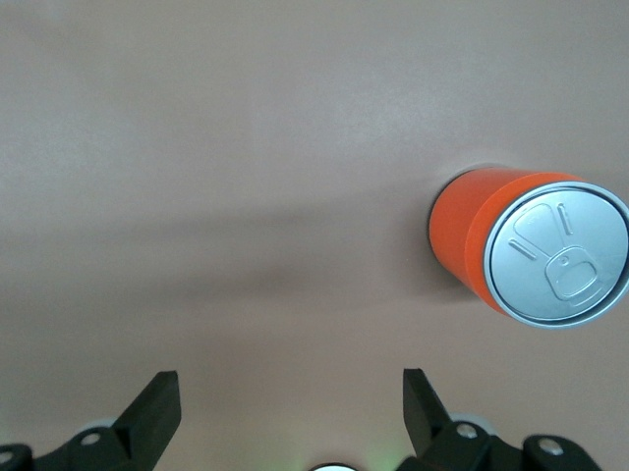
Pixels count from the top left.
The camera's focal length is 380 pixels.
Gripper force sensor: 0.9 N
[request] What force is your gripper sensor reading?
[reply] Your gripper force sensor is reading 0.9 N.
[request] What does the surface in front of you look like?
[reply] It is a plain, smooth, greyish-beige surface with soft shadows on it.
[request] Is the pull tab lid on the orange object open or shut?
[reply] Shut
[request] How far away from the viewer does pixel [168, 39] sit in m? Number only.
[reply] 0.562
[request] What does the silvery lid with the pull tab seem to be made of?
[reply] Metal
